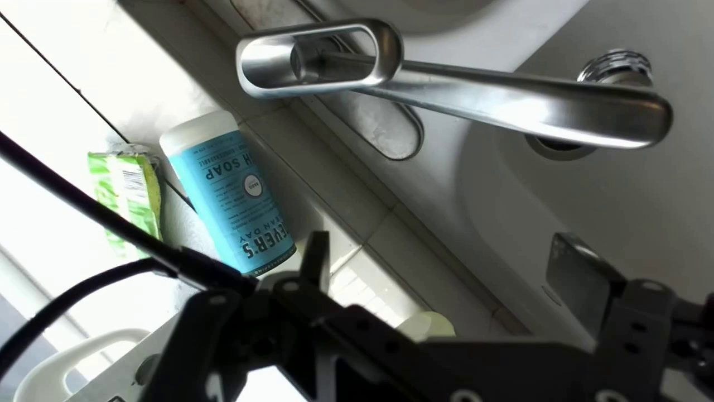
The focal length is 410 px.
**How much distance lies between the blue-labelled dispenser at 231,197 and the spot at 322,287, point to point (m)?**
0.214

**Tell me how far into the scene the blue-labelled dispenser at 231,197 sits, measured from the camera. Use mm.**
322

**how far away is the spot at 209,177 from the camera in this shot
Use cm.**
31.9

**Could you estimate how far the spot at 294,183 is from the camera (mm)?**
364

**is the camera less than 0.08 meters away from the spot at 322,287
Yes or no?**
no

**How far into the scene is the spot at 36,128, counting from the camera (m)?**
0.454

